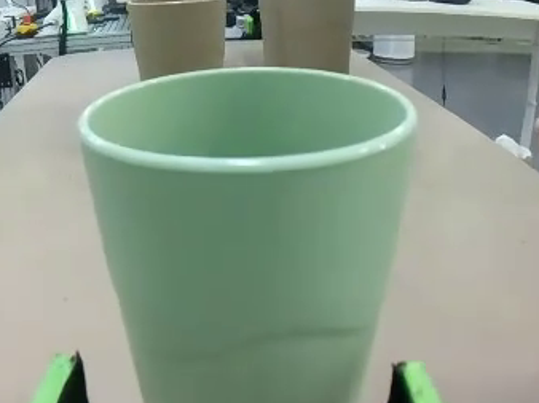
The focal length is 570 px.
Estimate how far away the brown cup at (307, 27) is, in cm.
65.1
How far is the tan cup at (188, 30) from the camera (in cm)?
48.9
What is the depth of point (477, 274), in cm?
34.2
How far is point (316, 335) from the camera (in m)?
0.135
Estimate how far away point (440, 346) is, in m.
0.284
